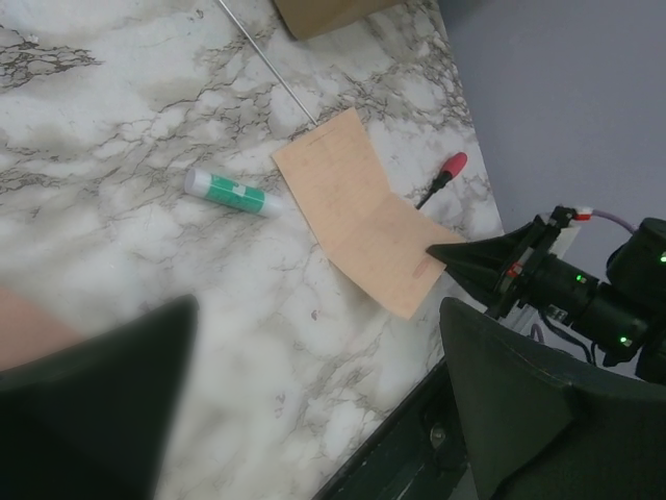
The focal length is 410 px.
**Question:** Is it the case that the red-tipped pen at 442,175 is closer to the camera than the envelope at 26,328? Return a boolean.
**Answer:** False

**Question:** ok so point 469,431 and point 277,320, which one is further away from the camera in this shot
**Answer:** Point 277,320

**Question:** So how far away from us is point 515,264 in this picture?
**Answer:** 39.7 centimeters

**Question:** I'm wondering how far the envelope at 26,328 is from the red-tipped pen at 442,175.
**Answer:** 49.0 centimeters

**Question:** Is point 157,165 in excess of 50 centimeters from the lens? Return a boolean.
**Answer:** False

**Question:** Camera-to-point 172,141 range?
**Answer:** 30.7 centimeters

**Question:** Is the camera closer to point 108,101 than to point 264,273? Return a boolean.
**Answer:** True

